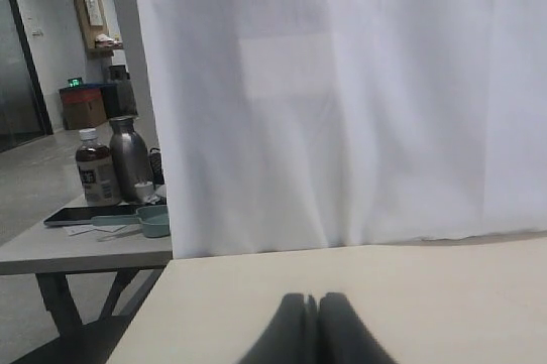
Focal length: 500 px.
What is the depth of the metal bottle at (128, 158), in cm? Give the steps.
Physical span ~ 7.4 cm
Edge pixels: (113, 162), (147, 154)
Apparent span = sqrt((147 - 113)**2 + (162 - 154)**2) = 35 px
Depth = focal length * physical span / apparent span = 500 * 7.4 / 35 = 105.7 cm
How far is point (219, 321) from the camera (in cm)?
57.4
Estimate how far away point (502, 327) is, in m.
0.510
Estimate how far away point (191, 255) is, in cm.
74.3
